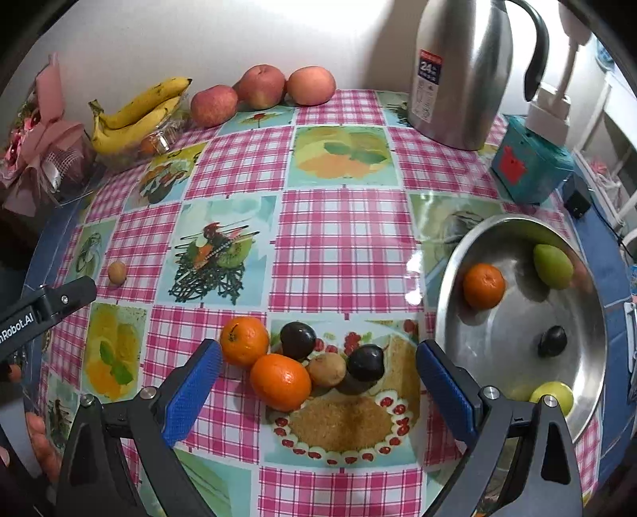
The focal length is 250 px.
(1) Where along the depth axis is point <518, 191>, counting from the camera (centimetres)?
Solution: 19.7 cm
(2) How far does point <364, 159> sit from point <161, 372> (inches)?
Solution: 11.6 in
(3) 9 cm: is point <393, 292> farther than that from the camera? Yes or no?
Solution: Yes
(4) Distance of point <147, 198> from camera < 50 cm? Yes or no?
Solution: Yes
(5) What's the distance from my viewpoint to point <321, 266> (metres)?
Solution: 0.200 m
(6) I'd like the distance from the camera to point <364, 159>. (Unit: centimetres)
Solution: 24.5 cm
